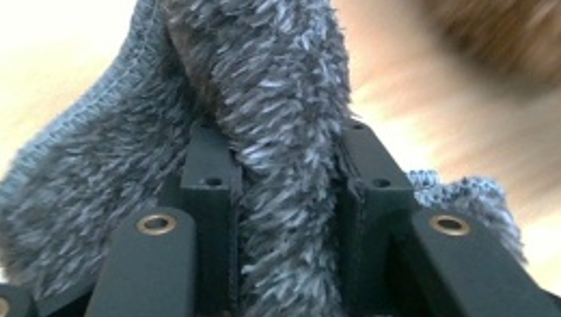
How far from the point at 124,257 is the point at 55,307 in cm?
1.4

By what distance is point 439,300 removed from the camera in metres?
0.064

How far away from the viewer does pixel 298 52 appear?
3.73 inches

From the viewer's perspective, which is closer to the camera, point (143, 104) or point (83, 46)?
point (143, 104)

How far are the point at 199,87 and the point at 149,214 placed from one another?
0.035 m

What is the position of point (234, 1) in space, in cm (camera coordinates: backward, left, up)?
(-9.6, 1.0, 3.2)

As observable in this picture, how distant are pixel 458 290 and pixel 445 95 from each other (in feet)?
0.558

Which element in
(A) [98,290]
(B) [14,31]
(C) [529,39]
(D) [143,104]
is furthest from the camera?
(C) [529,39]

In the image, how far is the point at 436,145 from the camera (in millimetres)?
202

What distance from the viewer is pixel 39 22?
18.2 centimetres

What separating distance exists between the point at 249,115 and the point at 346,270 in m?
0.035

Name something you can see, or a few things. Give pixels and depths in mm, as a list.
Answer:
- grey fuzzy cloth [266, 42]: 95 mm

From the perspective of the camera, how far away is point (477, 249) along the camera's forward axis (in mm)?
71

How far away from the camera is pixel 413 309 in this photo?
2.97 inches

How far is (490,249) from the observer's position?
71mm

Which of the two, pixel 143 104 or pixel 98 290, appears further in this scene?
pixel 143 104

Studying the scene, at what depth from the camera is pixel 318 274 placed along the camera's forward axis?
8.6 centimetres

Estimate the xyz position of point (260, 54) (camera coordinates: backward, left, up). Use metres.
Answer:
(-0.095, 0.004, 0.021)
